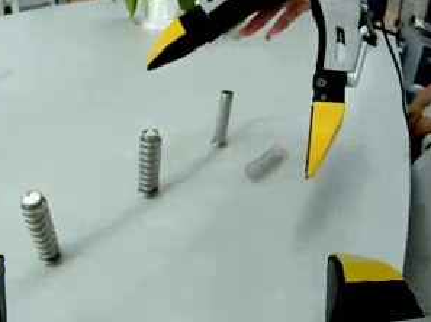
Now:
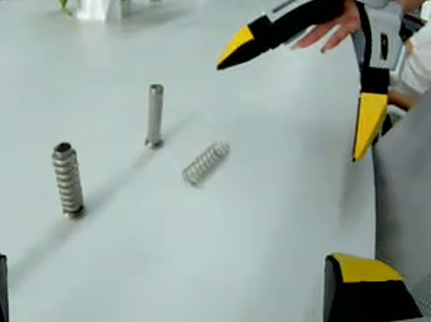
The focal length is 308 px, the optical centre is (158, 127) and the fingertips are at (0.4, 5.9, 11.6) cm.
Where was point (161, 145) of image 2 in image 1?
[226, 145]
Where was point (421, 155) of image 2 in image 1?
out of view
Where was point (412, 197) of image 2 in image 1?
out of view
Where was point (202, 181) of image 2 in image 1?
[261, 180]
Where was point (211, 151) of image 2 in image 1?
[270, 153]
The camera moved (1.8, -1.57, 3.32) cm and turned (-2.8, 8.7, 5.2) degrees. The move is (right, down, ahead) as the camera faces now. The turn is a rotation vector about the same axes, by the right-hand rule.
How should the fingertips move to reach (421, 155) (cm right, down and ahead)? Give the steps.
Same point in image 1: out of view, so can't triangulate
Depth by eye ≈ 20.7 cm
Right of the camera ≈ 24.4 cm
Down from the camera ≈ 2.6 cm
From the fingertips = (right, down, depth) - fingertips = (24.4, 2.6, 20.7) - (0.4, 5.9, 11.6) = (24.0, -3.3, 9.1) cm
Between the fingers? no
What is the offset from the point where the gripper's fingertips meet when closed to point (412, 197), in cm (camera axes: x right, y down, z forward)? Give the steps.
Same point in image 1: out of view, so can't triangulate
Depth by eye ≈ 19.4 cm
Right of the camera ≈ 22.1 cm
Down from the camera ≈ 6.1 cm
From the fingertips = (right, down, depth) - fingertips = (22.1, 6.1, 19.4) - (0.4, 5.9, 11.6) = (21.7, 0.2, 7.8) cm
Between the fingers? no
